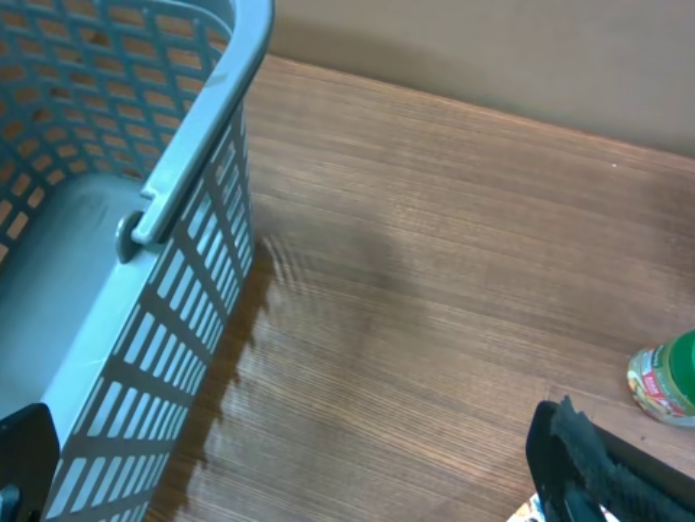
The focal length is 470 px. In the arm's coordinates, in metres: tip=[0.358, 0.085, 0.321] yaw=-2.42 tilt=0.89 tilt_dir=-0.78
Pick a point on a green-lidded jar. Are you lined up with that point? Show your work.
Green-lidded jar: at (694, 374)
Spot straight below the gripper: (326, 465)
Error right in the picture ~ 0.263 m
Error up in the picture ~ 0.056 m
Picture right, in the arm's axes = (cos(yaw), sin(yaw)) = (cos(-2.42), sin(-2.42)) = (-0.751, -0.661)
Picture up, in the arm's axes = (-sin(yaw), cos(yaw)) = (0.661, -0.751)
Move = error right * picture right + error up * picture up = 0.263 * (-0.751, -0.661) + 0.056 * (0.661, -0.751) = (-0.160, -0.216) m
Target = tip + move = (0.358, 0.085) + (-0.160, -0.216) = (0.198, -0.131) m
Length of the move = sqrt((-0.160)**2 + (-0.216)**2) = 0.269 m
Lined up (within 0.02 m)? 0.269 >= 0.02, so no
